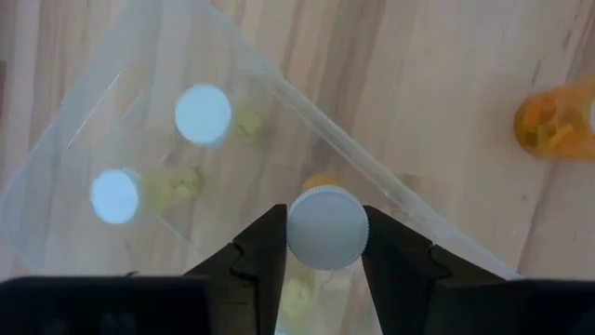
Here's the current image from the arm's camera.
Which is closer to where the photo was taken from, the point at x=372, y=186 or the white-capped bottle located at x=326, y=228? Pretty sure it's the white-capped bottle located at x=326, y=228.
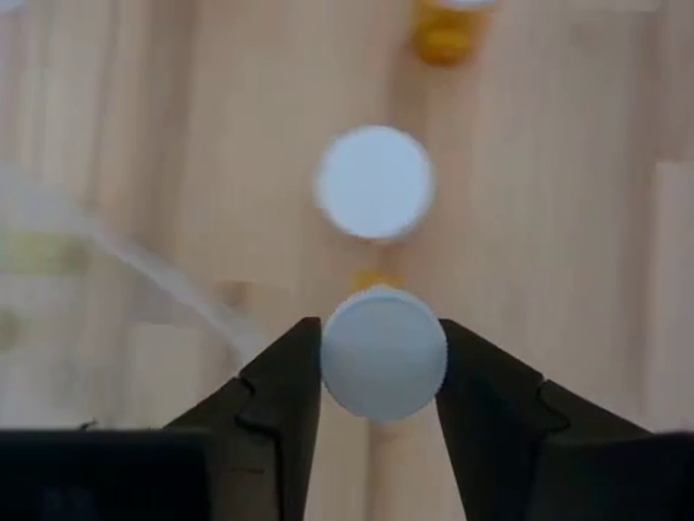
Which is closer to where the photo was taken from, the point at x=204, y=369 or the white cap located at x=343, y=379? Pretty sure it's the white cap located at x=343, y=379.
